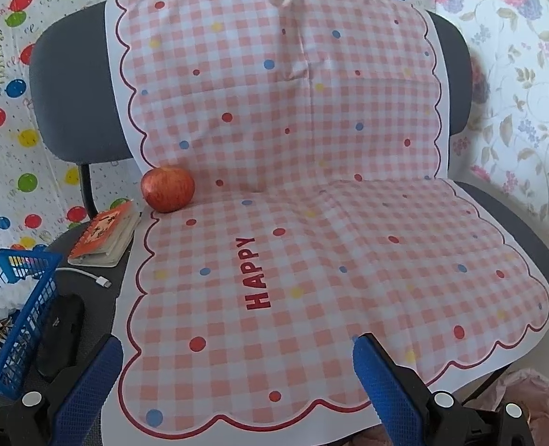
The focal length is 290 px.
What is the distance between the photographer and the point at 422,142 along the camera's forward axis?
19.87 inches

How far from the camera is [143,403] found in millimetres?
183

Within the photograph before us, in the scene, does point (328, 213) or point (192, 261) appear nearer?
point (192, 261)

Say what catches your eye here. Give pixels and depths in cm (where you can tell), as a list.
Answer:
- white cable [87,275]
- red apple [168,188]: 39.4 cm
- pink checked cloth [328,275]: 29.0 cm
- orange notebook [105,235]: 32.2 cm

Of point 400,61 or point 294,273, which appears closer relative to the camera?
point 294,273

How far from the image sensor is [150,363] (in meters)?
0.21

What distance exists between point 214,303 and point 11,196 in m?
0.56

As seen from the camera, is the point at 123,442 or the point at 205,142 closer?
the point at 123,442

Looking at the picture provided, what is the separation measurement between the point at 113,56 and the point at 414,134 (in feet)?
1.72

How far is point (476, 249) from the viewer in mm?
350

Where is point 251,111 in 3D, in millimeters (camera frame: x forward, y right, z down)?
(399, -30, -162)

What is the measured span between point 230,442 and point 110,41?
50.5 cm

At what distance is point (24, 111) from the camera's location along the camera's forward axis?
375 mm

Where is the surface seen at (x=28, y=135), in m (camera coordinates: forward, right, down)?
(0.403, -0.473, -0.196)

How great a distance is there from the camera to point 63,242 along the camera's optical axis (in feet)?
1.13

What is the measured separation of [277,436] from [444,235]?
0.35m

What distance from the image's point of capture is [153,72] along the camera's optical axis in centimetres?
35.0

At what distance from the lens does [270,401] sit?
19.2 cm
